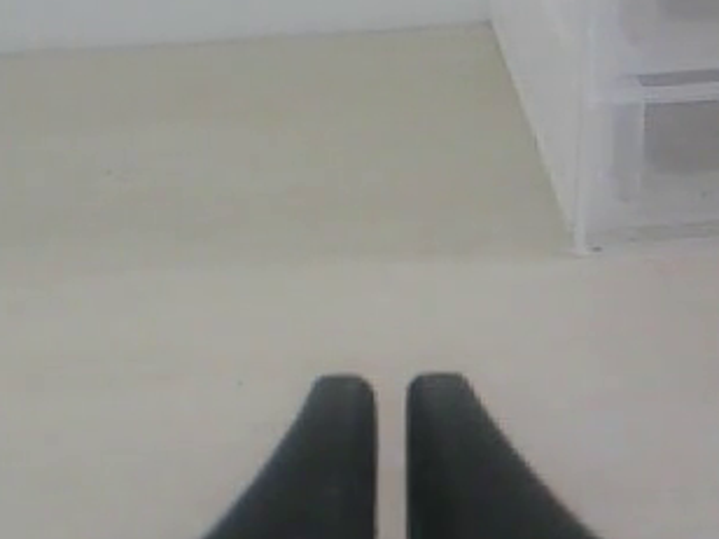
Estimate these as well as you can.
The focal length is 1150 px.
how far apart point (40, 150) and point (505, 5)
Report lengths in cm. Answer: ~25.4 cm.
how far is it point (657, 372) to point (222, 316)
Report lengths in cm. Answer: ~16.8 cm.
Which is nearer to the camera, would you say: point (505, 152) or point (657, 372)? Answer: Point (657, 372).
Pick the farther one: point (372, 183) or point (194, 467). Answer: Point (372, 183).
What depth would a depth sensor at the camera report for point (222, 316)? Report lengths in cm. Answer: ~45.9 cm.
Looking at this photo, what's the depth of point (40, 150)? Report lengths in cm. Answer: ~58.4 cm.
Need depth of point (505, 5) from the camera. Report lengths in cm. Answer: ~61.0 cm.
